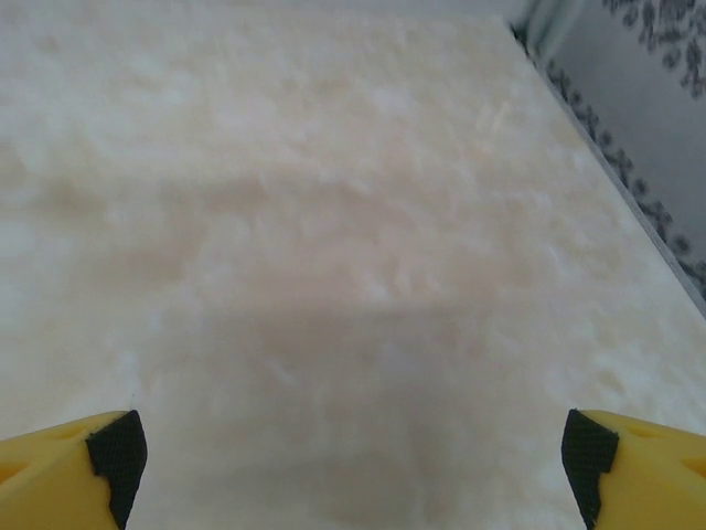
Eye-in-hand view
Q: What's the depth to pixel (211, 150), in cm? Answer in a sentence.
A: The z-distance from the camera to pixel (211, 150) is 25.6 centimetres.
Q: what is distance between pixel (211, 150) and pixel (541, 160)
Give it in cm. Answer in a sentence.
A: As the crow flies, pixel (211, 150) to pixel (541, 160) is 22.3 centimetres.
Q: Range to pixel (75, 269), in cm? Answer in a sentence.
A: Looking through the camera, pixel (75, 269) is about 19.9 centimetres away.
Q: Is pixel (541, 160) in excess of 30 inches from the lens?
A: No.
